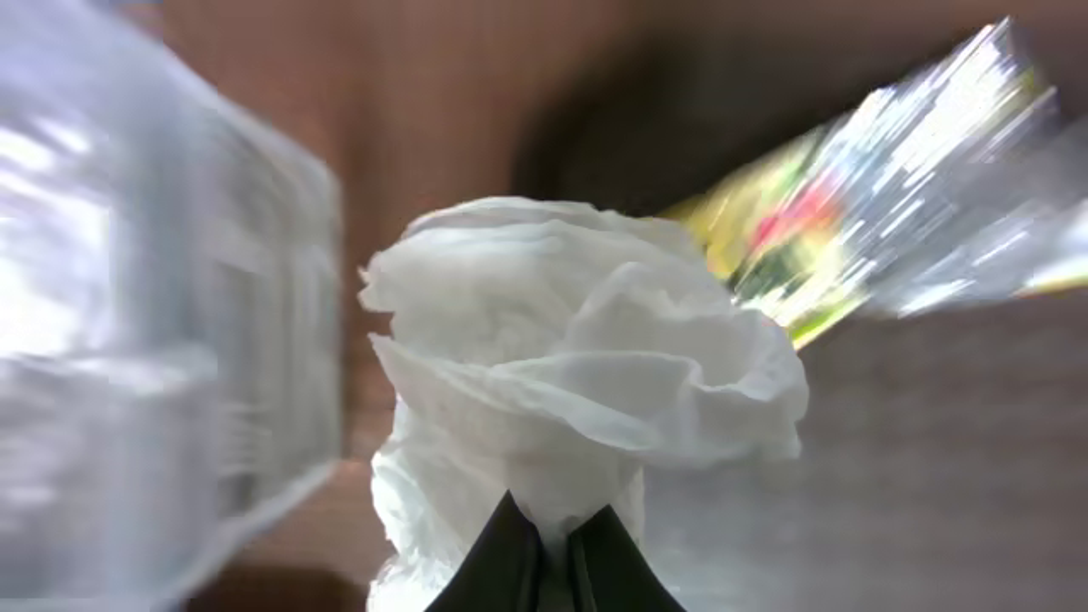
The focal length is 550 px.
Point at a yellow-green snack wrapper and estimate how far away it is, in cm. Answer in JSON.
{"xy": [850, 187], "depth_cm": 15.9}
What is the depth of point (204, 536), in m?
0.187
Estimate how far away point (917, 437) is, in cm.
17.0
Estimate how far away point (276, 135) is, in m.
0.187
